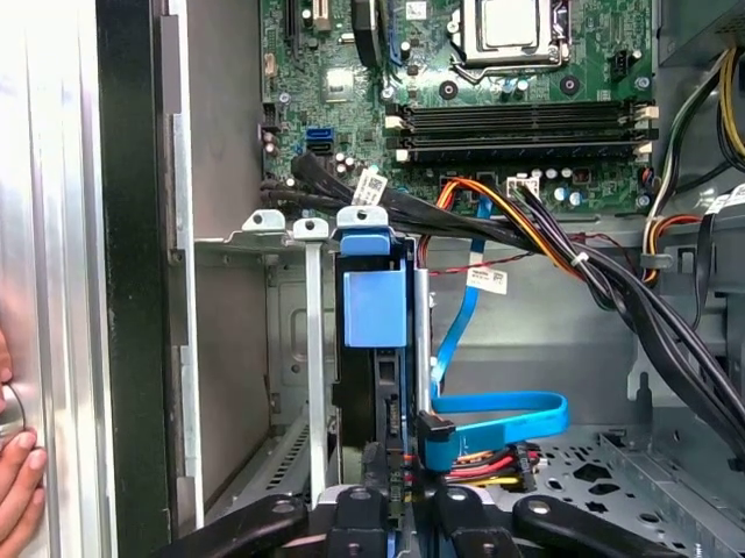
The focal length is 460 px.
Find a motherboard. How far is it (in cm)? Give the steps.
Location: (420, 92)
Opposite edges: (264, 107), (655, 107)
Size in the image = 655 - 264 = 391 px
Actual size ≈ 23.4 cm
Depth = focal length * actual size / size in the image = 460 * 23.4 / 391 = 27.5 cm
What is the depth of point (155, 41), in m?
0.144
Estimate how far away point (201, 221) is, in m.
0.206
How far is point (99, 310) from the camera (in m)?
0.332
